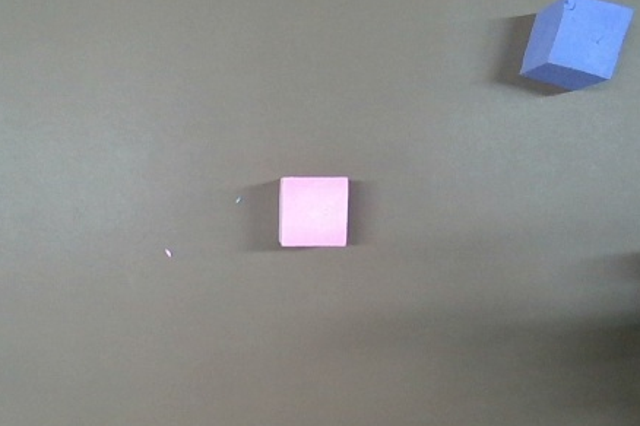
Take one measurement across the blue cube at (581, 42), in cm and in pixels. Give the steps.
Real size ≈ 7.9 cm
Edge pixels: (532, 28), (619, 54)
Apparent size = √((619 - 532)² + (54 - 28)²) = 91 px
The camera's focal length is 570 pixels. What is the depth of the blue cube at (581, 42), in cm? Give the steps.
Distance = focal length · real size / apparent size = 570 · 7.9 / 91 = 49.5 cm
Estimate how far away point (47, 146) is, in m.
0.569
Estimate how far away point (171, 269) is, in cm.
58.5
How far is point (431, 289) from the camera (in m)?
0.585
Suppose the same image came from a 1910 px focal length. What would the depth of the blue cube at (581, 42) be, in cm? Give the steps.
Distance = focal length · real size / apparent size = 1910 · 7.9 / 91 = 165.8 cm
